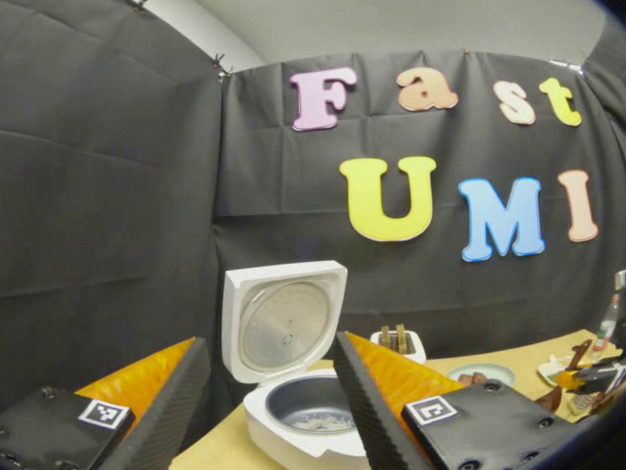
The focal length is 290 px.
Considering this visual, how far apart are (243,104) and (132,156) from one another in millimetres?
684

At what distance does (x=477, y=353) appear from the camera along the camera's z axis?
0.818m

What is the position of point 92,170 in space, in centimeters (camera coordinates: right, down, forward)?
(-59.1, -19.3, 58.0)

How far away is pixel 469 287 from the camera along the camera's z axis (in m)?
0.865

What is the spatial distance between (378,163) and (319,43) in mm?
2478

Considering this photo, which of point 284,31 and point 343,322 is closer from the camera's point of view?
point 343,322

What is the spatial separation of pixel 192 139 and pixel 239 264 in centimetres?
61.7

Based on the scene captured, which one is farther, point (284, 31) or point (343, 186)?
point (284, 31)

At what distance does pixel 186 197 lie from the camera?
0.999 metres

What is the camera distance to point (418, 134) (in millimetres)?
968

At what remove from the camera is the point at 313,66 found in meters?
1.127

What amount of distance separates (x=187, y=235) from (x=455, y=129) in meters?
1.133

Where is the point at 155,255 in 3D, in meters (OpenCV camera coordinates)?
(-0.514, 0.085, 0.832)

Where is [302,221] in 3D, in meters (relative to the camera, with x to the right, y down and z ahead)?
(-0.039, -0.055, 1.044)

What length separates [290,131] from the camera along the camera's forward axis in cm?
111.1

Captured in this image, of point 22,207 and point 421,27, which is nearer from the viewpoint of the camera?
point 22,207

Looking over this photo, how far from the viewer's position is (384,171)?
97.8 centimetres

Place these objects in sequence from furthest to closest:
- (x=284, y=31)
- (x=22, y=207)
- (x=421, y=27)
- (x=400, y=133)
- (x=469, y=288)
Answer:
(x=284, y=31) > (x=421, y=27) > (x=400, y=133) > (x=469, y=288) > (x=22, y=207)

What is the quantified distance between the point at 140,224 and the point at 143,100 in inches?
19.62

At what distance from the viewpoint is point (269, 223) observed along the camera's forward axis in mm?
1074

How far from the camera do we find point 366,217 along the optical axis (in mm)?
978

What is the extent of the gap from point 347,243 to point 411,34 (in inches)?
104.43

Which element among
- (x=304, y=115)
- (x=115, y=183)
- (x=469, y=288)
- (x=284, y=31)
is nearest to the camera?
(x=115, y=183)
